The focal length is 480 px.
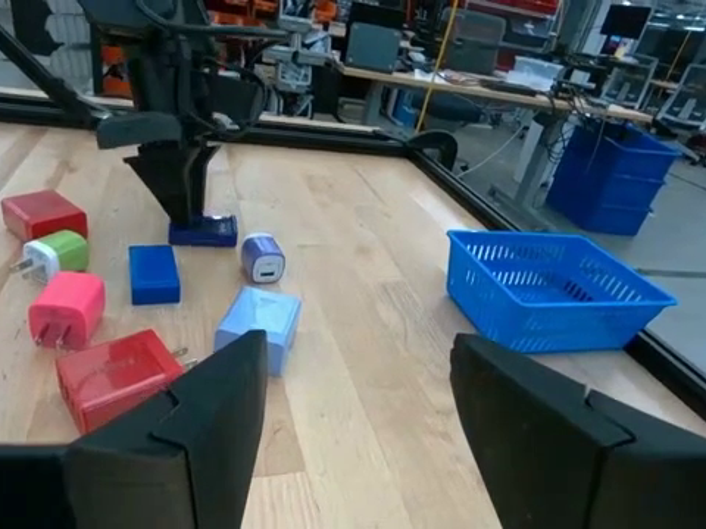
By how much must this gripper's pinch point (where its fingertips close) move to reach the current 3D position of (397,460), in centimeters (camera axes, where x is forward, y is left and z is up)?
(16.0, -2.4, -9.2)

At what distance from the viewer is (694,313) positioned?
2.51m

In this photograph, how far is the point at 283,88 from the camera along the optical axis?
86.71 inches

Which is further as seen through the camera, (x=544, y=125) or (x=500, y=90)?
(x=544, y=125)

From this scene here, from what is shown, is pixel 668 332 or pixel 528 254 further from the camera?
pixel 668 332

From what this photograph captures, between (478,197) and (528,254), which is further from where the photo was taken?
(478,197)

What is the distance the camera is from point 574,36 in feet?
16.83

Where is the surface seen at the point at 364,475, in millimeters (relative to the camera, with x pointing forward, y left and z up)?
(256, -5, -113)

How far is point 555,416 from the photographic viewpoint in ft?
0.23

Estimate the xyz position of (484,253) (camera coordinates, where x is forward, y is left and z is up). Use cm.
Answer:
(44.1, -11.7, 1.0)

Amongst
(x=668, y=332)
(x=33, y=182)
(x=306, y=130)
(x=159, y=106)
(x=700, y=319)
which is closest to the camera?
(x=159, y=106)

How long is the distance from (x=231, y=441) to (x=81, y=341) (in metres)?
0.26

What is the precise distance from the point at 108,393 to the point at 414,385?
19.1 cm

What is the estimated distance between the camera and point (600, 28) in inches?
197.17

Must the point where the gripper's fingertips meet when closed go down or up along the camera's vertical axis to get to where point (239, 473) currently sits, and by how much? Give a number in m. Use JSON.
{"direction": "down", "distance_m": 0.018}

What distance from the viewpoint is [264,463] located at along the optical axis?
247 mm

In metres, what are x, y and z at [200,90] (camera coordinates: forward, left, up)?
(0.382, 0.126, 0.144)

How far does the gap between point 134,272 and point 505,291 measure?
0.27 m

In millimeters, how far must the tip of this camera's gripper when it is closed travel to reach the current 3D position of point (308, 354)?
227

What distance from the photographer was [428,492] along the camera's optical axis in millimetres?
256

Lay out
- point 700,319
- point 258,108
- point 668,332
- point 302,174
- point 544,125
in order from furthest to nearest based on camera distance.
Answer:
point 544,125 → point 700,319 → point 668,332 → point 302,174 → point 258,108

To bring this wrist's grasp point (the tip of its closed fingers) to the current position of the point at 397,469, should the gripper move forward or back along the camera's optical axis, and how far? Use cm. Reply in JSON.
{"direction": "forward", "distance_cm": 15.4}

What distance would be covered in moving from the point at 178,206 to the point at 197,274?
0.06 metres

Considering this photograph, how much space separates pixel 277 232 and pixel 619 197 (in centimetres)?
316.1

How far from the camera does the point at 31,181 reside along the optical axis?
459 millimetres

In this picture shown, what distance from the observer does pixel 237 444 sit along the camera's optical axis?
79 millimetres

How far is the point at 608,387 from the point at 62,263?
411mm
